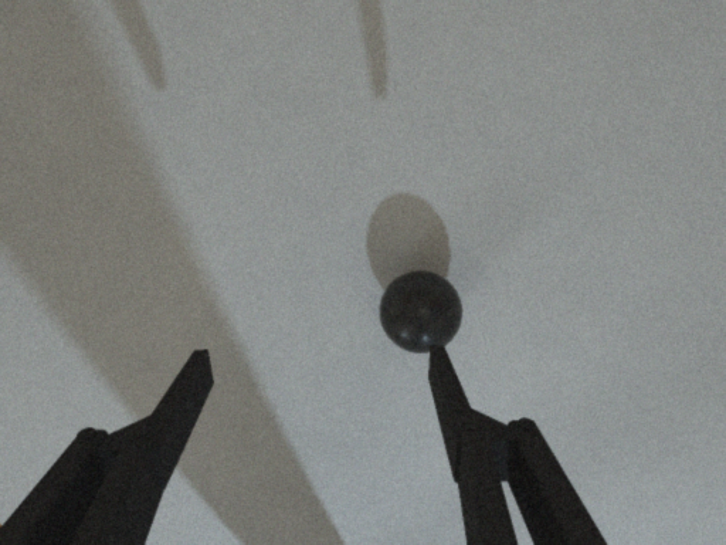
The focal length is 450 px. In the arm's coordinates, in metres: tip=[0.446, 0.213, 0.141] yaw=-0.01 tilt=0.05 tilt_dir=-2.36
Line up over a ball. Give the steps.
Ball: pixel (420, 311)
Spot straight below the gripper: (335, 271)
Gap right in the image: about 0.043 m
Gap up in the image: about -0.003 m
Image right, in the arm's axes = (cos(yaw), sin(yaw)) = (cos(-0.01), sin(-0.01)) = (1.000, -0.010)
Image up, in the arm's axes = (-sin(yaw), cos(yaw)) = (0.010, 1.000)
Move = gap right * image right + gap up * image up = 0.043 * (1.000, -0.010) + (-0.003) * (0.010, 1.000) = (0.043, -0.003) m
New position = tip + move = (0.446, 0.213) + (0.043, -0.003) = (0.489, 0.210) m
Distance to move = sqrt(0.043^2 + (-0.003)^2) = 0.043 m
Lined up already (within 0.02 m)? 0.043 >= 0.02, so no
